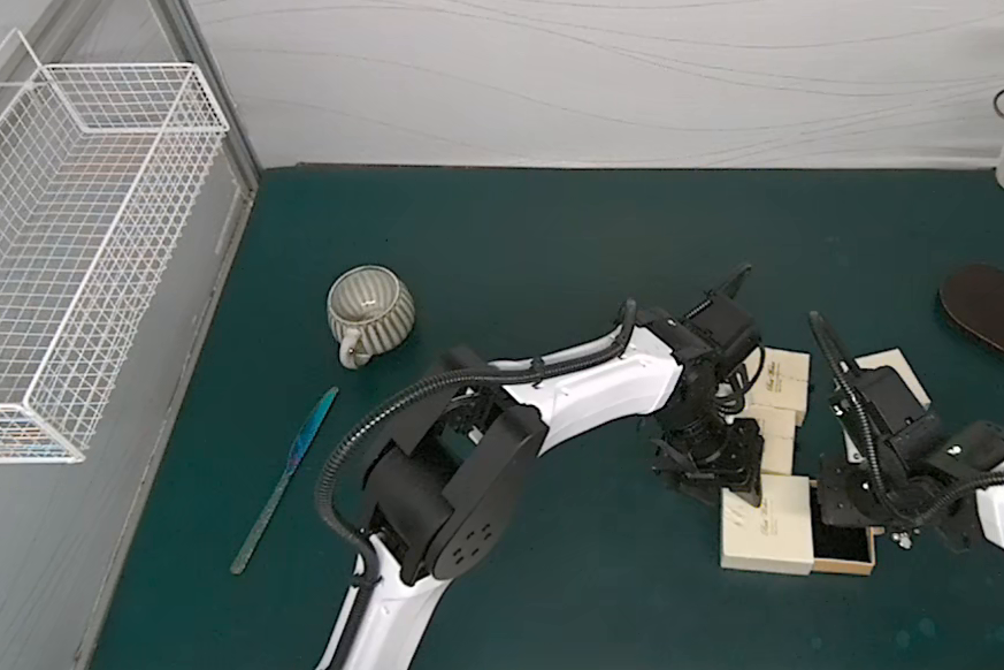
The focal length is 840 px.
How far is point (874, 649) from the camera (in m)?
0.827
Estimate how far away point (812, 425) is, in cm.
97.3
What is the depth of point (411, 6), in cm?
105.8
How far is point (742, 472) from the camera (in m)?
0.800
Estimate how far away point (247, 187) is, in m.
1.242
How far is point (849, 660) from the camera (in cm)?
82.9
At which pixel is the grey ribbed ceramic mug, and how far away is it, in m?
(370, 304), 1.074 m
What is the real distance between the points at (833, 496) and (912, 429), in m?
0.135
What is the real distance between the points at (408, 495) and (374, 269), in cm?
54.1
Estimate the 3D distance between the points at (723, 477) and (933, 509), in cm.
23.2
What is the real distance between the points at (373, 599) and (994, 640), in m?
0.612
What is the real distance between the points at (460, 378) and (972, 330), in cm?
73.4
